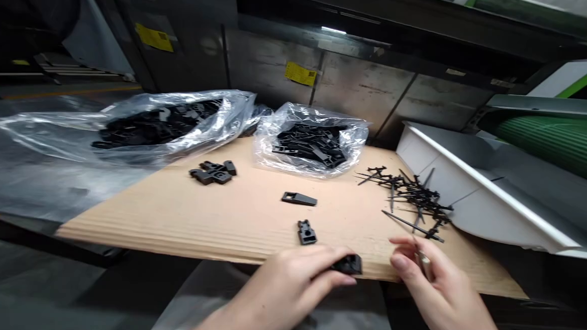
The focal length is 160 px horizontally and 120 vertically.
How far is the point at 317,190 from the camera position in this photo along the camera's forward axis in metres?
0.287

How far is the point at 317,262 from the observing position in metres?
0.133

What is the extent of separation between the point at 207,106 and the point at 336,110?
1.414ft

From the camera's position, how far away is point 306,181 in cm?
30.9

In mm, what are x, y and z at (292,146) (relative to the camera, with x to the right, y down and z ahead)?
(1, -50, 331)

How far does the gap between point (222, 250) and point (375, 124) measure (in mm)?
597

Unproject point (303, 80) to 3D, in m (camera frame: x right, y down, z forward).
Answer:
(0.032, -0.321, 0.467)

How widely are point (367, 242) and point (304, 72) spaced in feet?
1.761

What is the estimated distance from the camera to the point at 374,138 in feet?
1.846

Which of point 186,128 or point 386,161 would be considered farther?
point 386,161

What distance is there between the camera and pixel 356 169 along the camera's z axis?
0.356 meters

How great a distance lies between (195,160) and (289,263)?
0.896 feet

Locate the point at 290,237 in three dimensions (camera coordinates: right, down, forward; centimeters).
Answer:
(-0.3, 12.4, 20.6)

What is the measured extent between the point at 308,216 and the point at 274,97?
540 mm

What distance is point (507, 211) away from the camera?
0.522 ft

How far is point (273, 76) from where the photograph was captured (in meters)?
0.498

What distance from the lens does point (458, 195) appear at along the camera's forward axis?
0.230 metres

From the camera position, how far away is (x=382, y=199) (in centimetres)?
27.7

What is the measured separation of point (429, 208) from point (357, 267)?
22.5 centimetres
